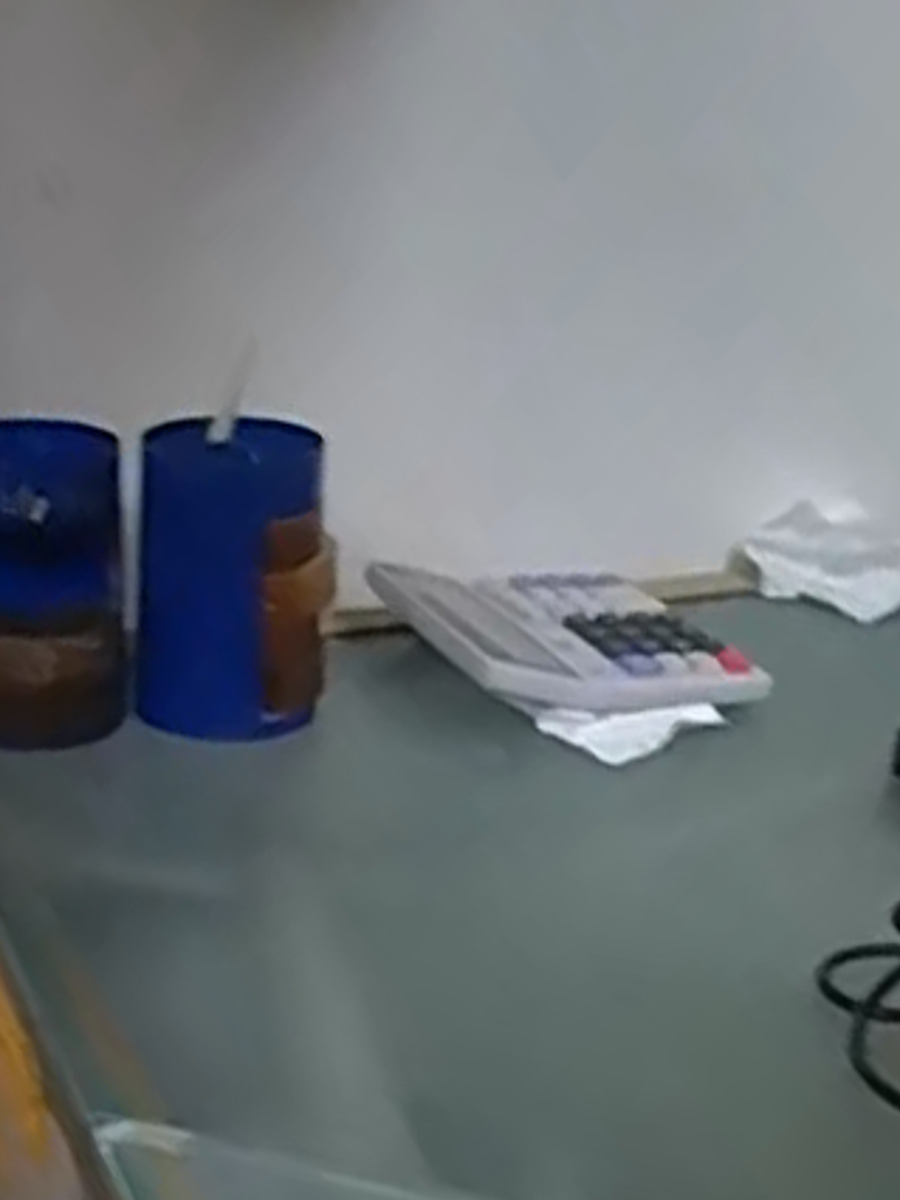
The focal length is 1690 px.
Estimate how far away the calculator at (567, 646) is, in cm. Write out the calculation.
Endpoints: (367, 570), (771, 689)
True span ≈ 21.5 cm
Apparent span = √((771 − 367)² + (689 − 570)²) = 421 px
Depth = focal length × true span / apparent span = 1690 × 21.5 / 421 = 86.3 cm
